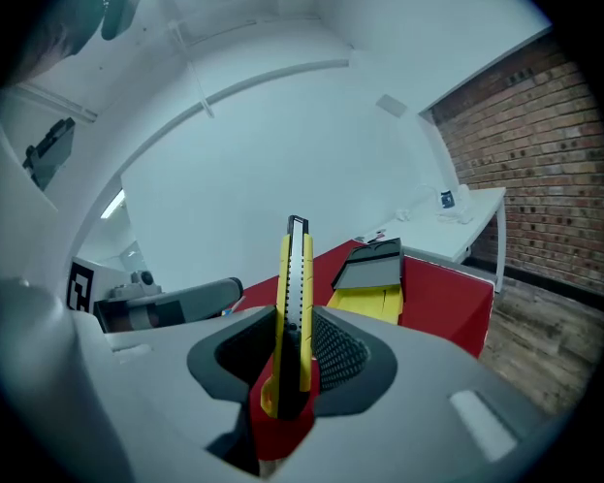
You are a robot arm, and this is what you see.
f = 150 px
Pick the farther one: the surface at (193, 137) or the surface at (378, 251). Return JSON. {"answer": "surface at (193, 137)"}
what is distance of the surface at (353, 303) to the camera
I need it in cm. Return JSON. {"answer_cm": 43.7}
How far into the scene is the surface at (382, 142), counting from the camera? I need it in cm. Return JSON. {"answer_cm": 94.2}
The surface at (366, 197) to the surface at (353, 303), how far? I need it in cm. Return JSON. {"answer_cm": 81.0}
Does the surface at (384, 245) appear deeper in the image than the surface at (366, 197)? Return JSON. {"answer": false}
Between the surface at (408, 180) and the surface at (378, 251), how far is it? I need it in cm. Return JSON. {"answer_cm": 92.8}
